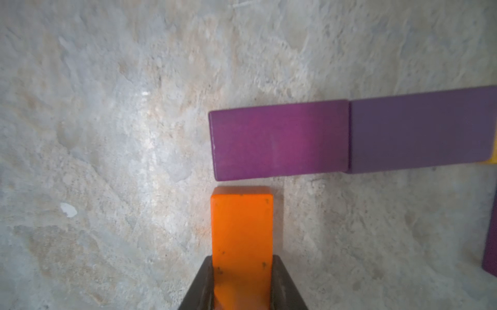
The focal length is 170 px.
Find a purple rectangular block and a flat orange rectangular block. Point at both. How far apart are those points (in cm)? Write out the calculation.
Purple rectangular block: at (279, 139), depth ≈ 7.9 cm
Flat orange rectangular block: at (242, 228), depth ≈ 8.1 cm
Gap in the image plane ≈ 4.2 cm
Depth gap = 8.1 - 7.9 = 0.2 cm
Distance = √(gap in the image plane² + depth gap²) = √(4.2² + 0.2²) = 4.2 cm
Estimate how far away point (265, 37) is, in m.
0.087
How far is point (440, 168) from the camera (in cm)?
9.7
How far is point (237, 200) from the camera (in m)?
0.081
